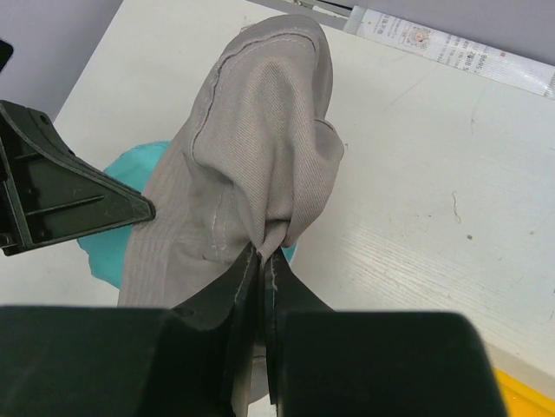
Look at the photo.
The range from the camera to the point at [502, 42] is 477 millimeters.
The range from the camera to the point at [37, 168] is 232 millimeters.
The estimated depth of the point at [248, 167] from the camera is 122 millimeters.
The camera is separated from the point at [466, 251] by 440 millimeters.
